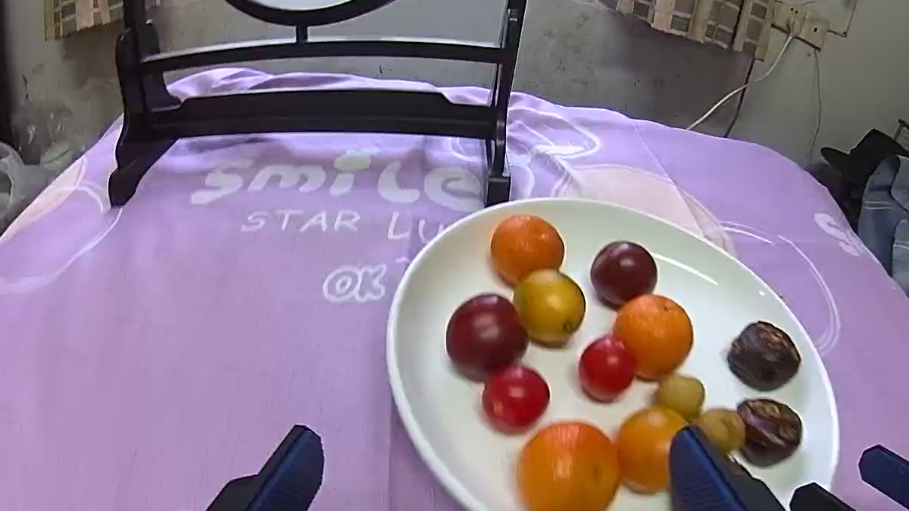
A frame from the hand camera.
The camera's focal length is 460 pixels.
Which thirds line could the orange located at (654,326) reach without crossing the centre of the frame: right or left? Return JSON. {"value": "right"}
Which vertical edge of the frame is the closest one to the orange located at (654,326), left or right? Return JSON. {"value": "right"}
